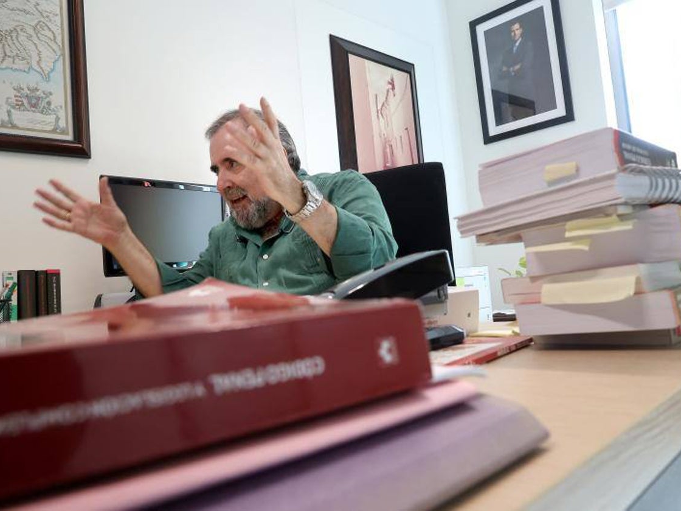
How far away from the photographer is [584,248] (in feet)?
1.74

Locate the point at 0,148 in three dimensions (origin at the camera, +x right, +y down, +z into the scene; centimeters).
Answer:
(-98, -31, 147)

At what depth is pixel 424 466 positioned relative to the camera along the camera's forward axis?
20cm

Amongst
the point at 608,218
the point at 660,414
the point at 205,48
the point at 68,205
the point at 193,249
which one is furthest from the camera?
the point at 205,48

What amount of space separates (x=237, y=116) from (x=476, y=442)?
4.01 feet

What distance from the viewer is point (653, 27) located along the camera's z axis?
2.87 m

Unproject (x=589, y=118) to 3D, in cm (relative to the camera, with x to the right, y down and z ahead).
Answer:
(145, -80, 296)

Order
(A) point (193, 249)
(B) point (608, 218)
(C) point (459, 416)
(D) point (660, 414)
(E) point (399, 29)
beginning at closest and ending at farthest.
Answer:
(C) point (459, 416) < (D) point (660, 414) < (B) point (608, 218) < (A) point (193, 249) < (E) point (399, 29)

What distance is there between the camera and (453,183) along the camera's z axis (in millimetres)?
3349

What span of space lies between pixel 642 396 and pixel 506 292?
26 cm

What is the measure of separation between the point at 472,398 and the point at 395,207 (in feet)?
4.34

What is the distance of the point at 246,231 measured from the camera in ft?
4.21

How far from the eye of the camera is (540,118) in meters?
3.12

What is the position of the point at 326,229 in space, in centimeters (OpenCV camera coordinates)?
(-3, -5, 94)

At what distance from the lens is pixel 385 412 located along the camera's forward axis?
0.21m

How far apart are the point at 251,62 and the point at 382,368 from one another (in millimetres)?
2198

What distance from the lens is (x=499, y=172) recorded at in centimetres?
60

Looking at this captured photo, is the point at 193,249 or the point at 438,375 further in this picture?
the point at 193,249

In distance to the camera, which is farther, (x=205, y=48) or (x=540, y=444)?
(x=205, y=48)

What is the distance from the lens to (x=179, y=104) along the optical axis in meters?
1.91

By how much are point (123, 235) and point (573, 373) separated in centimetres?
103

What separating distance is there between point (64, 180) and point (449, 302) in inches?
53.5

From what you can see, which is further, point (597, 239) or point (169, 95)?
point (169, 95)
